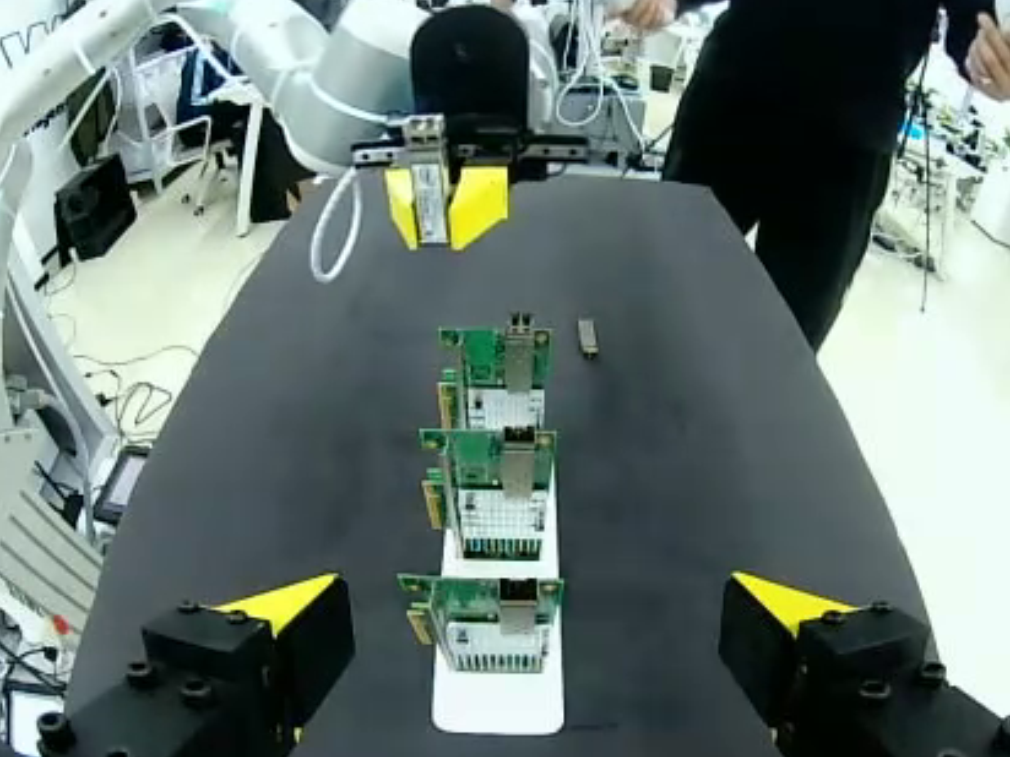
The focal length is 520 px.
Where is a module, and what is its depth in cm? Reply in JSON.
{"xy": [493, 393], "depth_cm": 32.3}
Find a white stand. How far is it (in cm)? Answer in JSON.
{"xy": [471, 701], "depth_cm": 27.6}
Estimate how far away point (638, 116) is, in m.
2.319
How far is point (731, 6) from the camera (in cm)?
64.3
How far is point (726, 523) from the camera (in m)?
0.375
